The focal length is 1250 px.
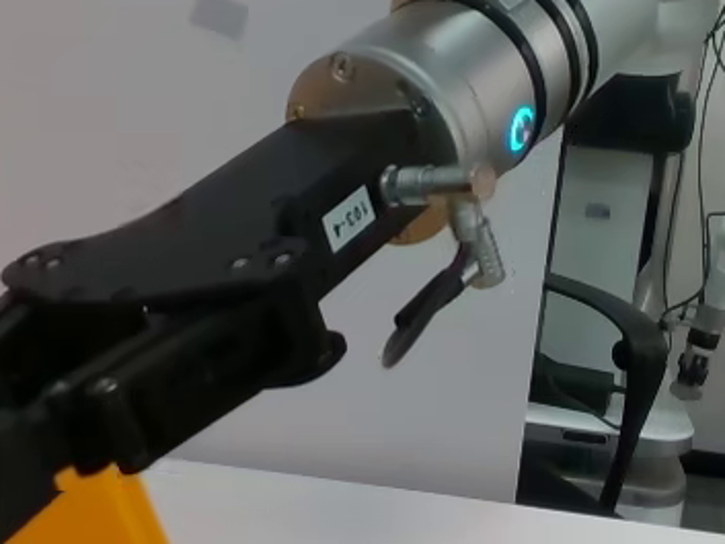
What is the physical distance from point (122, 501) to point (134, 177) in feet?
1.004

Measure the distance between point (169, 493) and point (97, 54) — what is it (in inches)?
9.72

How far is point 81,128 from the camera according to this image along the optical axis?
71.7 cm

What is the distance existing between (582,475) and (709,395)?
1.963 feet

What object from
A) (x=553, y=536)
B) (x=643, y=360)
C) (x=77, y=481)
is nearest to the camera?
(x=77, y=481)

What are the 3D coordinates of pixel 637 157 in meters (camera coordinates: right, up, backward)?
(0.532, 0.222, -2.389)

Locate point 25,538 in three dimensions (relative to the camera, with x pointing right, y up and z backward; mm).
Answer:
(-119, -94, -460)

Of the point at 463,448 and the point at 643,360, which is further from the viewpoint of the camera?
the point at 643,360

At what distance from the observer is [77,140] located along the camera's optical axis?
2.359 ft

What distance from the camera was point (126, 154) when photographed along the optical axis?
719 mm

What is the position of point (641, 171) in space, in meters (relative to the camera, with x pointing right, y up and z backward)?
(0.541, 0.195, -2.397)

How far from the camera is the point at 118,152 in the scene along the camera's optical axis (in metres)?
0.719

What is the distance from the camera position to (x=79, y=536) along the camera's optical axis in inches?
17.96

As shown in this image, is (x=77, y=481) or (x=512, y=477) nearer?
(x=77, y=481)

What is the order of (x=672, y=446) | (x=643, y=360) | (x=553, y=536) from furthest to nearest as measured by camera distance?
(x=672, y=446) → (x=643, y=360) → (x=553, y=536)

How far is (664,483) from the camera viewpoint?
241.0 centimetres

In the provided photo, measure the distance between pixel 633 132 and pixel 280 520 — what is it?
67.89 inches

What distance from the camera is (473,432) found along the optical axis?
745 mm

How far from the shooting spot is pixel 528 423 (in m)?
2.339

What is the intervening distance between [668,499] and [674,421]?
15.0 centimetres

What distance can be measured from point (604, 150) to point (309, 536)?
1.812 metres

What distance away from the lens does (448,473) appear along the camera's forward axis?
0.752m

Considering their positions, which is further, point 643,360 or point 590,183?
point 590,183
